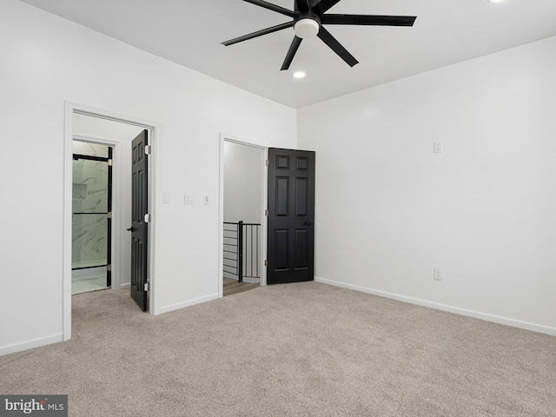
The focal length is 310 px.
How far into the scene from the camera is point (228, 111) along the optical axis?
13.7 feet

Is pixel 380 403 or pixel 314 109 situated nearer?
pixel 380 403

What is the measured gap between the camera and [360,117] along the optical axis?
4.42 m

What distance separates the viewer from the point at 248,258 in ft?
19.1

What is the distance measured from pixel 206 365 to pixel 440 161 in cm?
331

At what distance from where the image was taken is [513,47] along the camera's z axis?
3160mm

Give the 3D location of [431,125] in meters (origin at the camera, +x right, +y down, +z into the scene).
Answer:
(1.86, -1.01, 3.74)

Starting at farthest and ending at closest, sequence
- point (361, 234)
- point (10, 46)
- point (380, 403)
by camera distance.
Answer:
point (361, 234) > point (10, 46) > point (380, 403)

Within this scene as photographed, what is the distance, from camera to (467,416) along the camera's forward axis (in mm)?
1772

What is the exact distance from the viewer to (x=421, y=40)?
119 inches

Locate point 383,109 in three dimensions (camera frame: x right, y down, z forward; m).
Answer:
(1.43, -1.33, 4.17)

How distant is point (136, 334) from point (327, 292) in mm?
2493

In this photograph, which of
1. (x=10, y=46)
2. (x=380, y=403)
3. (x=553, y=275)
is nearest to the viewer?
(x=380, y=403)

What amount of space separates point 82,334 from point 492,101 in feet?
15.5

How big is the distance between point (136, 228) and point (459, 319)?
3.85m

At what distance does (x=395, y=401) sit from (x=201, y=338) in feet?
5.51

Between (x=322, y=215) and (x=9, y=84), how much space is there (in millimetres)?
3910

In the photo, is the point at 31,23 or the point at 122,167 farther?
the point at 122,167

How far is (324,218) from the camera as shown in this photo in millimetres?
4871

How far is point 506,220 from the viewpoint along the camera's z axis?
126 inches

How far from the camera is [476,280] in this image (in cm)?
340

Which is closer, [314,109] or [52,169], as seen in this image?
[52,169]

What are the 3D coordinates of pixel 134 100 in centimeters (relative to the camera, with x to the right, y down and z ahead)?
(-151, -113, 323)
